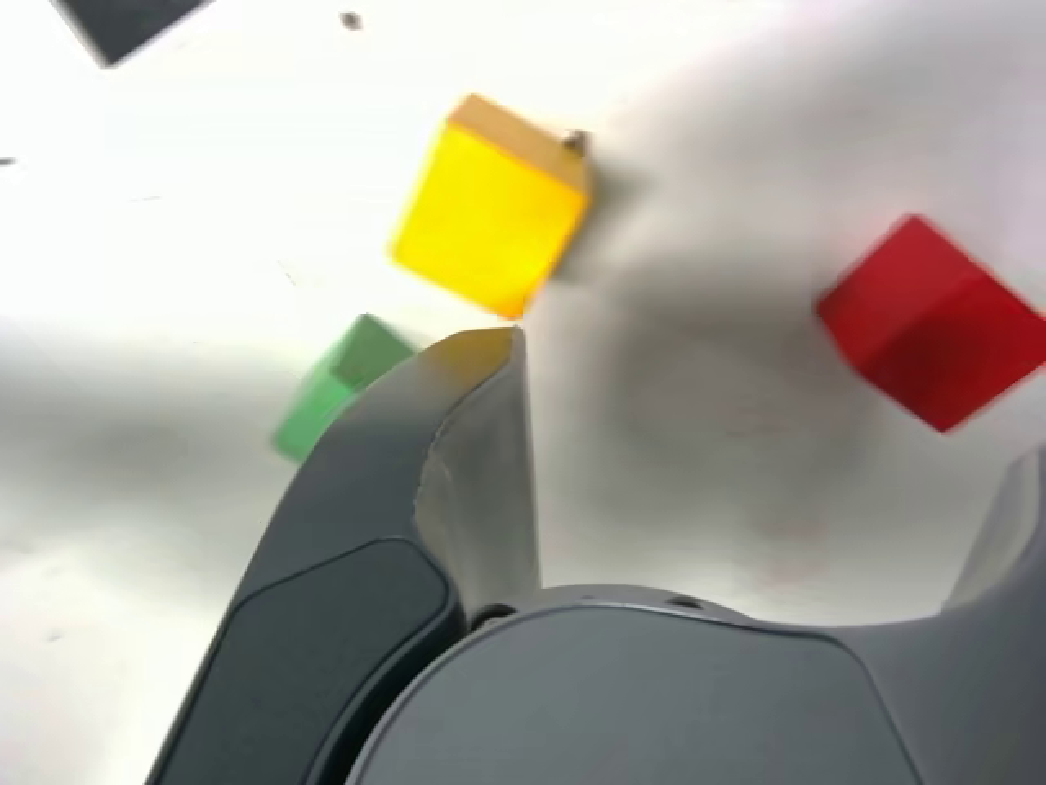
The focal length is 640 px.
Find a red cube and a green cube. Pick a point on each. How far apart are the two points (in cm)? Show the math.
Red cube: pixel (932, 322), depth: about 16.8 cm
Green cube: pixel (335, 390), depth: about 19.5 cm
Difference across the image: about 16.7 cm
Depth difference = 19.5 - 16.8 = 2.7 cm
Total distance = sqrt(difference across the image^2 + depth difference^2) = sqrt(16.7^2 + 2.7^2) = 16.9 cm
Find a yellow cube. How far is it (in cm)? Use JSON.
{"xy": [491, 206], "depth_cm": 15.9}
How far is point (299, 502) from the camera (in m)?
0.082
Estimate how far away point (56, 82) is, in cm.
18.9
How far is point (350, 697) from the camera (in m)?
0.059
